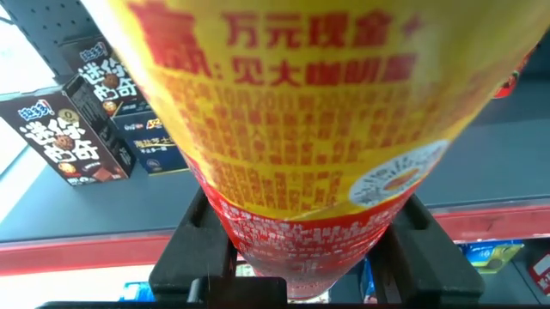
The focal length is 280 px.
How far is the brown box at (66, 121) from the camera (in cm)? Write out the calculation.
Real size ~ 15.0 cm
Edges: (35, 91), (124, 178)
Apparent size = sqrt((124 - 35)**2 + (178 - 91)**2) = 124 px
Distance from the camera = focal length * real size / apparent size = 280 * 15.0 / 124 = 33.9 cm
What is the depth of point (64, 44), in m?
0.409
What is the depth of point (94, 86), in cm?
45.3
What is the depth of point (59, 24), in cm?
44.0
